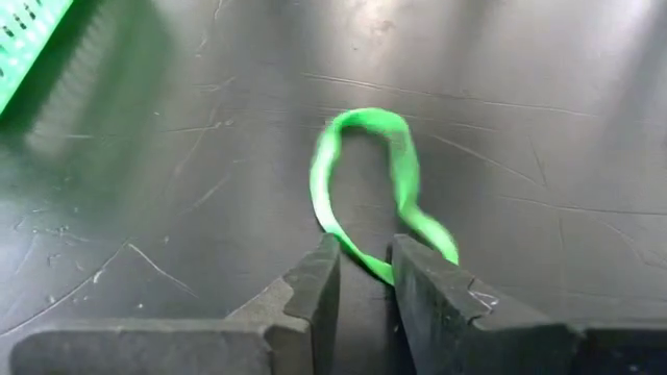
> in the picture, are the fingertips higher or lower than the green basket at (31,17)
Lower
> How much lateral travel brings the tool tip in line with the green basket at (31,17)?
Left 0.128 meters
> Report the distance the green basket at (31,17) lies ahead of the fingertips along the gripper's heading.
0.047 meters
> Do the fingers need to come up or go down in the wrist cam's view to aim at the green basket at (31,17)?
Up
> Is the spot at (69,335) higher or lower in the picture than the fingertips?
Lower
